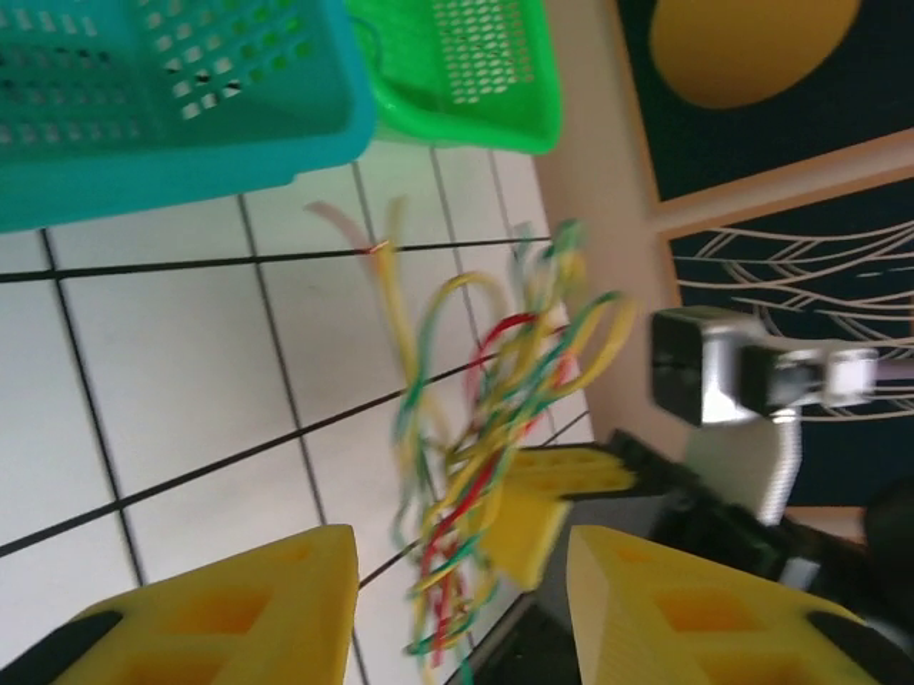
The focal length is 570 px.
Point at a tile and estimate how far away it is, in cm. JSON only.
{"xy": [179, 350], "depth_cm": 27.0}
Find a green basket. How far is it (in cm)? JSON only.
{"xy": [464, 74], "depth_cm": 47.2}
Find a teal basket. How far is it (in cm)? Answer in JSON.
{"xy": [140, 103], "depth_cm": 26.7}
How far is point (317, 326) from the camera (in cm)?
34.2
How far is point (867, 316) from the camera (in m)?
0.535
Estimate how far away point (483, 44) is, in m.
0.463
